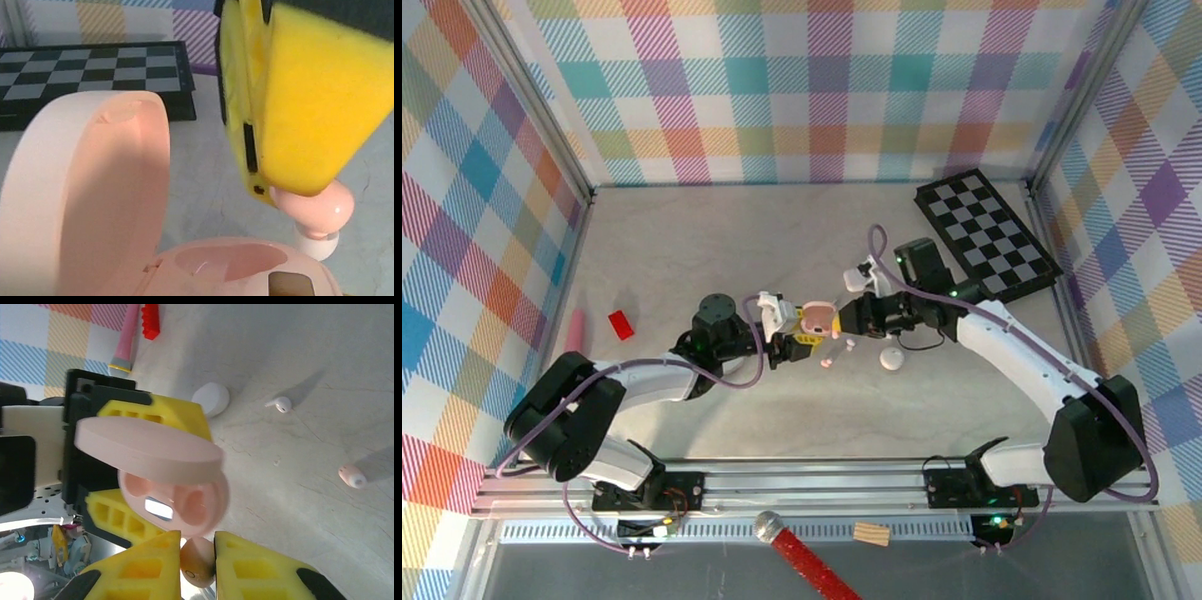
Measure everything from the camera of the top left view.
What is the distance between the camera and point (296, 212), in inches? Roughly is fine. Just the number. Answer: 4
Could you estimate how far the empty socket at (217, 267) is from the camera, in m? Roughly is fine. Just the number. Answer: 0.09
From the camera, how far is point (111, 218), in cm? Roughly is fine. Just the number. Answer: 8
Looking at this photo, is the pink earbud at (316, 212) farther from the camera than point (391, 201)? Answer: no
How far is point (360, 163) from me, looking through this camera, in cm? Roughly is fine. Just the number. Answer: 43
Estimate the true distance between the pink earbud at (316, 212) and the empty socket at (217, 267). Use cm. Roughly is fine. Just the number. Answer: 3
